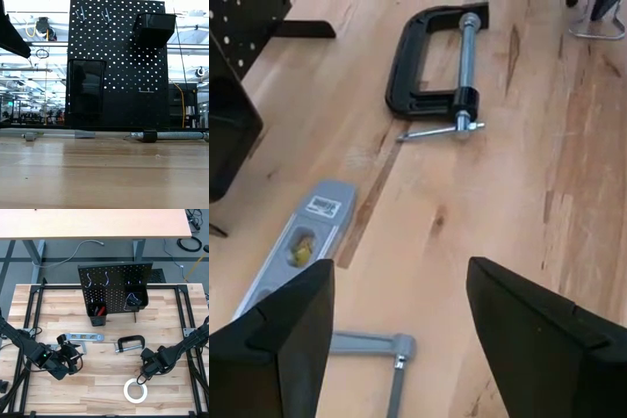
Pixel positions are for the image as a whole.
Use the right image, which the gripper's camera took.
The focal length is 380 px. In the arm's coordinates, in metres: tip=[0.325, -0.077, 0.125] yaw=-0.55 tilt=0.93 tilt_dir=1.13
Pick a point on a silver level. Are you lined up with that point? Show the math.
Silver level: pixel (296, 251)
Where the gripper would land if it went straight down: (420, 369)
Error right in the image ≈ -0.081 m
Error up in the image ≈ 0.081 m
Image right, in the arm's axes = (cos(yaw), sin(yaw)) = (cos(-0.55), sin(-0.55)) = (0.853, -0.523)
Image up, in the arm's axes = (-sin(yaw), cos(yaw)) = (0.523, 0.853)
Move = error right · image right + error up · image up = -0.081 · (0.853, -0.523) + 0.081 · (0.523, 0.853) = (-0.027, 0.111) m
Target = tip + move = (0.325, -0.077) + (-0.027, 0.111) = (0.298, 0.034) m
Distance to move = √((-0.027)² + 0.111²) = 0.114 m
Lined up (within 0.02 m)? 0.114 ≥ 0.02, so no
